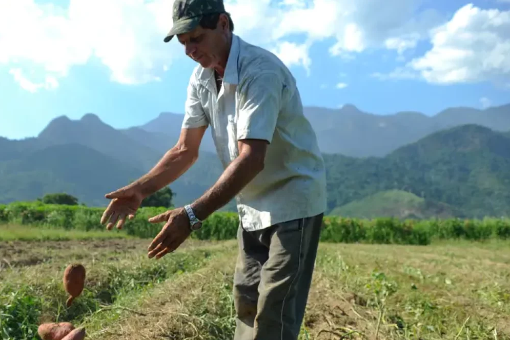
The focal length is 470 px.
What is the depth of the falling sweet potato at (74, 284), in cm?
307.6
